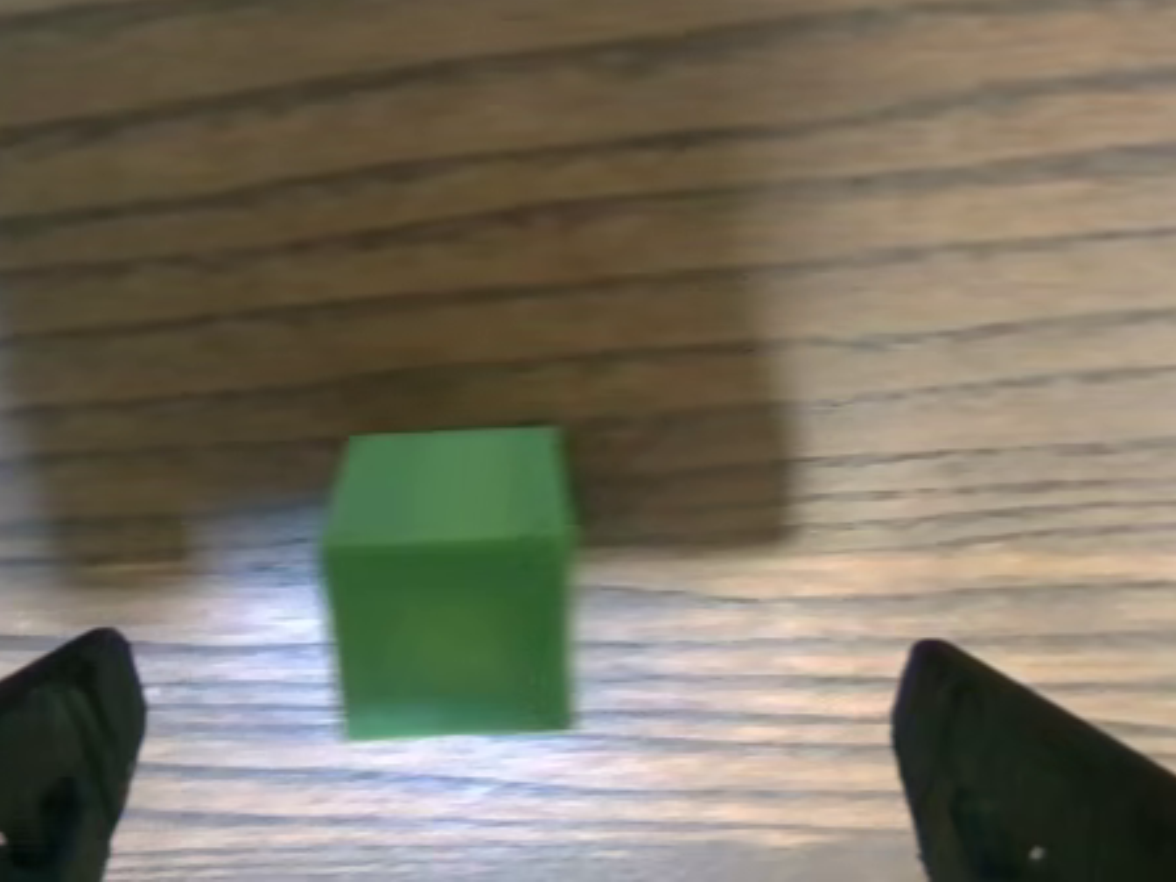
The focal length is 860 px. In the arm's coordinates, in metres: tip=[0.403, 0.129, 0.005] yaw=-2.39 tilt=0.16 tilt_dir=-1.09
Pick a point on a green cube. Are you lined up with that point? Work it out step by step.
Green cube: at (444, 581)
Spot straight below the gripper: (515, 682)
Error right in the image ≈ -0.008 m
Error up in the image ≈ 0.016 m
Image right, in the arm's axes = (cos(yaw), sin(yaw)) = (cos(-2.39), sin(-2.39)) = (-0.731, -0.683)
Image up, in the arm's axes = (-sin(yaw), cos(yaw)) = (0.683, -0.731)
Move = error right · image right + error up · image up = -0.008 · (-0.731, -0.683) + 0.016 · (0.683, -0.731) = (0.017, -0.006) m
Goal = tip + move = (0.403, 0.129) + (0.017, -0.006) = (0.420, 0.123) m
Distance to move = √(0.017² + (-0.006)²) = 0.018 m
Lined up (within 0.02 m)? 0.018 < 0.02, so yes
